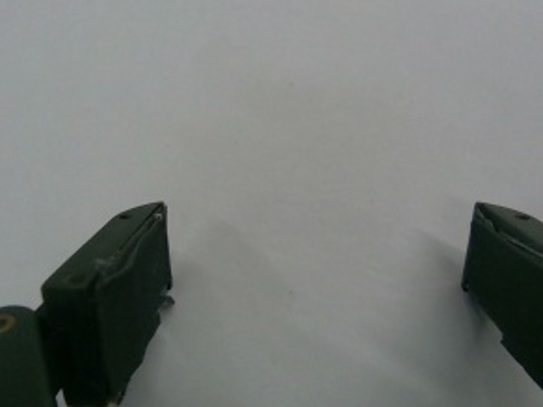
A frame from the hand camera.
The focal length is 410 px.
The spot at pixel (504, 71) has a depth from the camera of 5.6 inches.
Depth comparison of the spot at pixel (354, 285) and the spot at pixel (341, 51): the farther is the spot at pixel (341, 51).
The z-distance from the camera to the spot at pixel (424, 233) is 4.4 inches.
